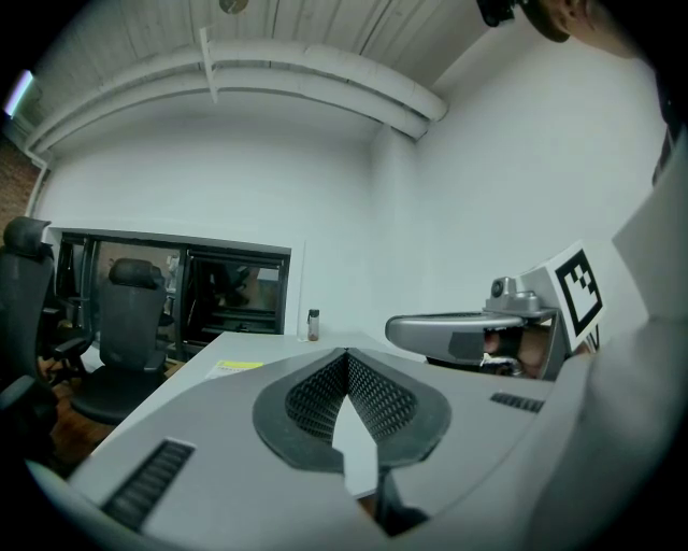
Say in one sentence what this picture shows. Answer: It shows a wide-angle view over my gripper's dark textured fingers towards a white table in a room with pale walls, with black office chairs on the left.
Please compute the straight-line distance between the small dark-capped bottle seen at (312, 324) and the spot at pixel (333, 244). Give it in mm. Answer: around 599mm
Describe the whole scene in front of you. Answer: I'm looking along a white table in a white-walled room, with large pipes running below the ceiling and dark-framed windows at the back left. A small bottle stands at the far end of the table, and black office chairs are beside it on the left. On the right are a shiny metallic object and a black and white marker, and part of a person shows at the top right.
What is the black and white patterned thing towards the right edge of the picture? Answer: A square fiducial marker
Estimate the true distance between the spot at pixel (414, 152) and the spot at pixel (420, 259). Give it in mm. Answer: around 940mm
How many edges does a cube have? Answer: A cube has twelve edges.
